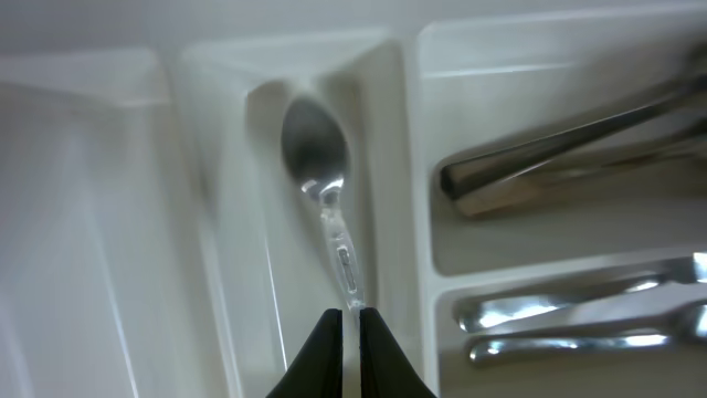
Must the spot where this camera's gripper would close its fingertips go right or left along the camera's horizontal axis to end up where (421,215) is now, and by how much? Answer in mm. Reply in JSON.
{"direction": "right", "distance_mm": 27}

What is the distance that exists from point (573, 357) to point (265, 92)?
224mm

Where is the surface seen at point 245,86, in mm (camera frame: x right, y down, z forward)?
(-48, -50, 159)

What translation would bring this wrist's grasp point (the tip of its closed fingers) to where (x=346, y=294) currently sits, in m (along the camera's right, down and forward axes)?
(-0.004, 0.016, 0.094)

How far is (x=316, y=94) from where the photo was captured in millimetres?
163

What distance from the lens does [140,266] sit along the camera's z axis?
18.1 centimetres

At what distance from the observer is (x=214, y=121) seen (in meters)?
0.166

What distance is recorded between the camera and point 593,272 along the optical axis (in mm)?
198

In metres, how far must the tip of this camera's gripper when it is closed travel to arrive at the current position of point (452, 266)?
0.069

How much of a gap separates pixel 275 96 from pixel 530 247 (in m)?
0.133

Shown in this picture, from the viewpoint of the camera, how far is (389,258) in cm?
16.8

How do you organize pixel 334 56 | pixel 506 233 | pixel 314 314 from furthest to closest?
pixel 314 314, pixel 506 233, pixel 334 56

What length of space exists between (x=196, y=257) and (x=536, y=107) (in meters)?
0.189

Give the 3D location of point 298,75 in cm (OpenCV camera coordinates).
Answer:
(-2.4, -5.4, 15.5)

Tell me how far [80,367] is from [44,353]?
0.018 m

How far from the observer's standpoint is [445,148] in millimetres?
180

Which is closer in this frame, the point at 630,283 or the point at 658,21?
the point at 658,21

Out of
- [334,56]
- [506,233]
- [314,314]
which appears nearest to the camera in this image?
[334,56]

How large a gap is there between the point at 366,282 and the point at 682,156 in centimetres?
17.8

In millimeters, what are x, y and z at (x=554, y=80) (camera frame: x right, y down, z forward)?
(101, -61, 181)

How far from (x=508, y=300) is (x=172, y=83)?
193 mm

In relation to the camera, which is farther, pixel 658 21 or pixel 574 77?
pixel 574 77

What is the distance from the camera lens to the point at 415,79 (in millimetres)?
135

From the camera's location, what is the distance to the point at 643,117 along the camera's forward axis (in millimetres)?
184

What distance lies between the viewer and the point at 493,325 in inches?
7.88

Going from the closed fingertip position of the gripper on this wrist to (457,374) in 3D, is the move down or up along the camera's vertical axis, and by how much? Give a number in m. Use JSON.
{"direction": "down", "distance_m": 0.065}
